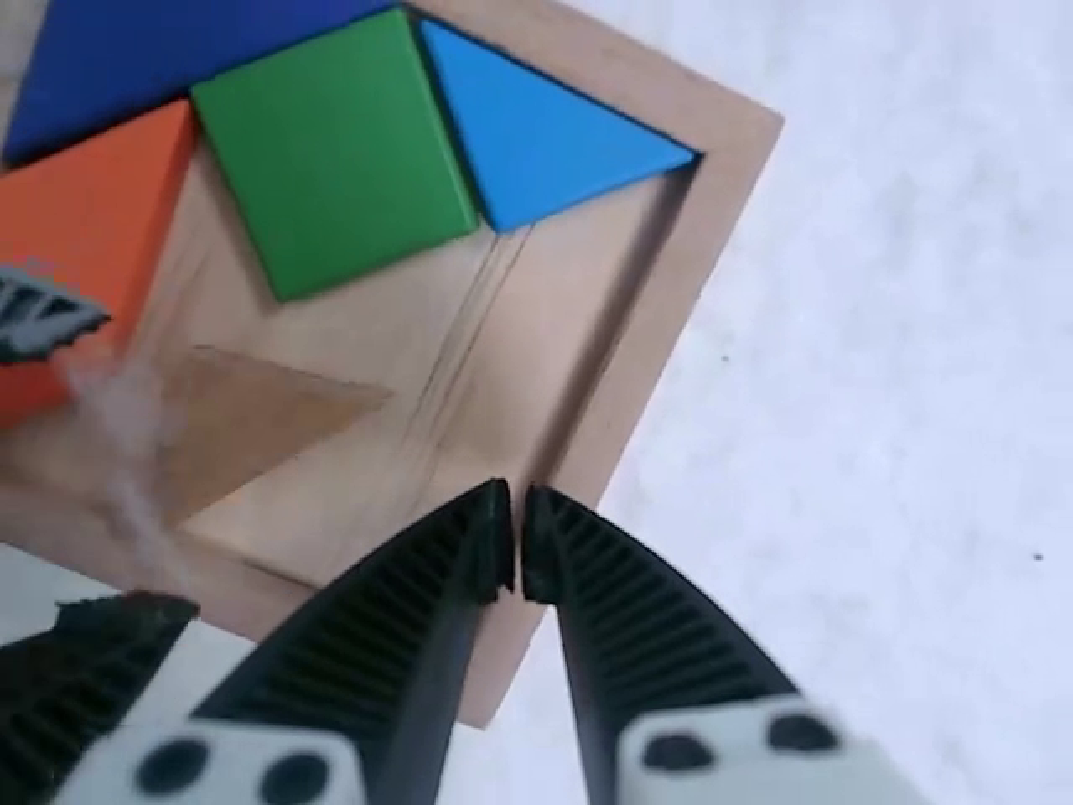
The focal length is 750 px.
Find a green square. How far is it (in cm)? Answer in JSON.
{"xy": [327, 151], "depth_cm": 11.8}
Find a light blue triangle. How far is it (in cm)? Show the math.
Position in the image: (545, 135)
Endpoints: (491, 221), (561, 82)
Span in pixels = √((561 − 491)² + (221 − 82)²) = 156 px
True span ≈ 2.4 cm
Depth = focal length × true span / span in pixels = 750 × 2.4 / 156 = 11.5 cm
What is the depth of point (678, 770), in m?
0.073
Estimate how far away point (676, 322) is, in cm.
13.3
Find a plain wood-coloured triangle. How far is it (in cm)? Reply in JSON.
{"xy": [235, 420], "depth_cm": 13.5}
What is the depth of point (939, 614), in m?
0.147
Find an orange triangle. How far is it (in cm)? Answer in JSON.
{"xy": [84, 218], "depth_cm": 12.0}
